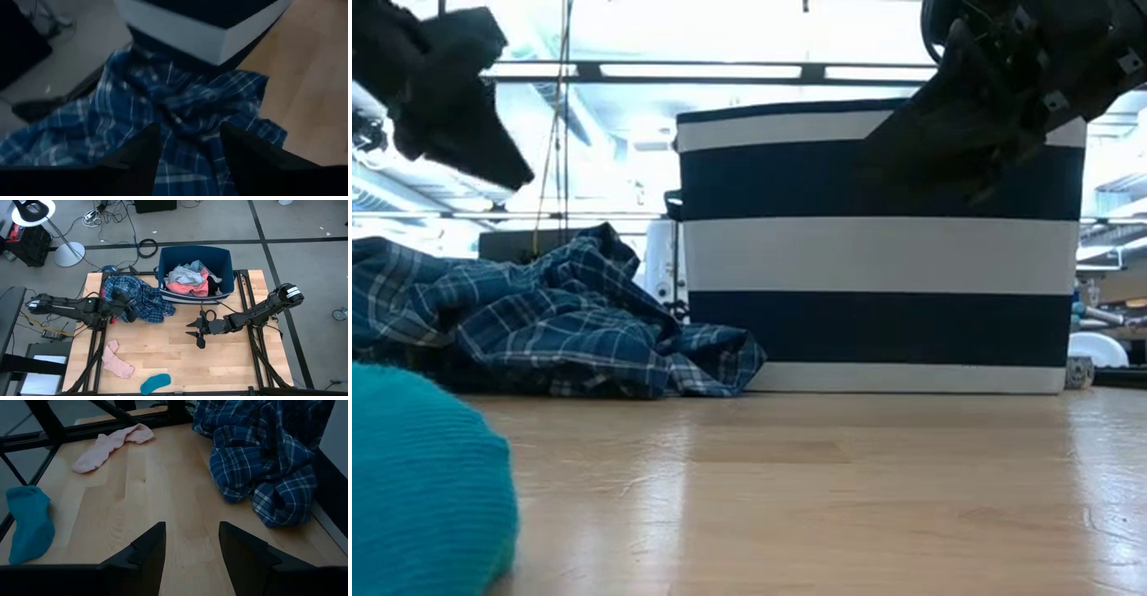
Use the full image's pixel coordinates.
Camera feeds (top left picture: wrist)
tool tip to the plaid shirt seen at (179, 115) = 3.3in
